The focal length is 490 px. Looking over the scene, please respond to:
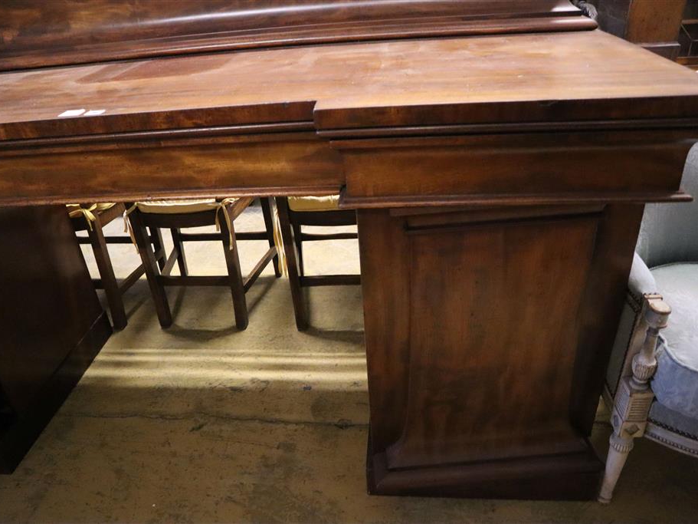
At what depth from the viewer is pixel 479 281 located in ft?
3.57

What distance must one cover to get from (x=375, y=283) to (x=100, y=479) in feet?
3.81

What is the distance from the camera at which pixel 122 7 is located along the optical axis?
1.38m

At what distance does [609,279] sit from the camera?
109cm

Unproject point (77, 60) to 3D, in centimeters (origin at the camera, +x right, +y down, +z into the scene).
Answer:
(-76, -56, 134)

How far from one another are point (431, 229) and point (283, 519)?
0.95 meters

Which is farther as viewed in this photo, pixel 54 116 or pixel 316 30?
pixel 316 30

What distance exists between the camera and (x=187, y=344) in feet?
7.07

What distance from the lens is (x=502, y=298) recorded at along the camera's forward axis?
1.11 metres

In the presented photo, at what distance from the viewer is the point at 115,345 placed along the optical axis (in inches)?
85.2

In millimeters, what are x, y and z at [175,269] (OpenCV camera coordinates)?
(-986, 44, 2771)

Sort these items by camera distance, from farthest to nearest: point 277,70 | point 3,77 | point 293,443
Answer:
point 293,443 → point 3,77 → point 277,70

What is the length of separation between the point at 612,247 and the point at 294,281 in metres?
1.32

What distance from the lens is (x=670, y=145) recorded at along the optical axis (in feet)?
2.66

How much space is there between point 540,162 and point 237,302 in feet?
5.19

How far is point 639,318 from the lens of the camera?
3.54 ft

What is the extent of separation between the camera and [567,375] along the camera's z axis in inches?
48.2

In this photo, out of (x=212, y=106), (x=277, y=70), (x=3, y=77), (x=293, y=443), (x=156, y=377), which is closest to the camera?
(x=212, y=106)

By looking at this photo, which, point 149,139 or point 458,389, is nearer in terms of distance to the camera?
point 149,139

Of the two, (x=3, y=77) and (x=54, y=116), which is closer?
(x=54, y=116)

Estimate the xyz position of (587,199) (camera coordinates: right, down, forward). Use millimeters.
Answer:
(411, -107, 861)

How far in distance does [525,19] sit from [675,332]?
2.82ft

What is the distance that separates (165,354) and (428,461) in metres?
1.26
